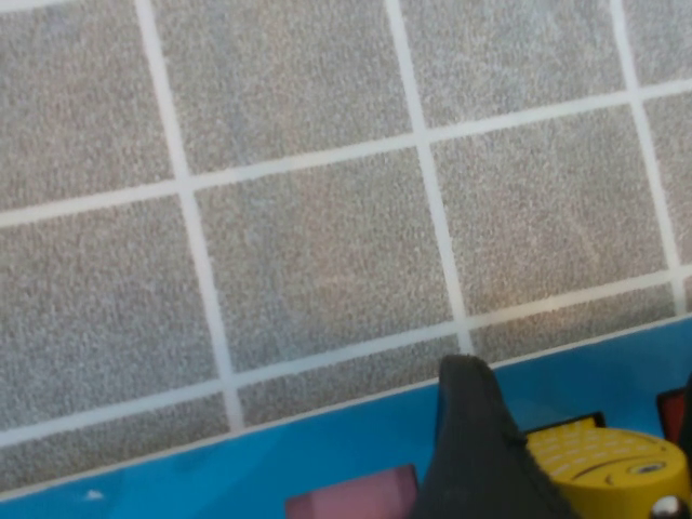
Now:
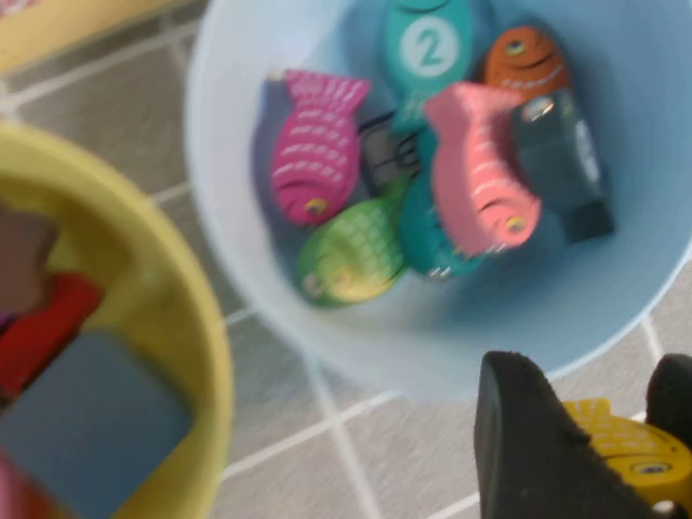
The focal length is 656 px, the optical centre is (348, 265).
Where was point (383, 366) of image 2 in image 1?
out of view
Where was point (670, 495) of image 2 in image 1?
on the gripper
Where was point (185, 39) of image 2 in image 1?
out of view
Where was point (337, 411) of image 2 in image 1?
out of view
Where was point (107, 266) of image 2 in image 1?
out of view
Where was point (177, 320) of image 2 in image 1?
out of view
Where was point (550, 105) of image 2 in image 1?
out of view
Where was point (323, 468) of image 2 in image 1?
out of view
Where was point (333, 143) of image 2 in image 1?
out of view
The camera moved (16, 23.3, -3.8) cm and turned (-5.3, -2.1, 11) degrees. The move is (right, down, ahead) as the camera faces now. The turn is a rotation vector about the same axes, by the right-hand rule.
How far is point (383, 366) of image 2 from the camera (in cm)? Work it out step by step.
Match in image 1: out of view, so can't triangulate
Estimated depth: about 15.6 cm
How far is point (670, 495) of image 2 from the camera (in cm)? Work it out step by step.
Match in image 1: it moves with the camera, so can't triangulate
Estimated depth: about 10.3 cm
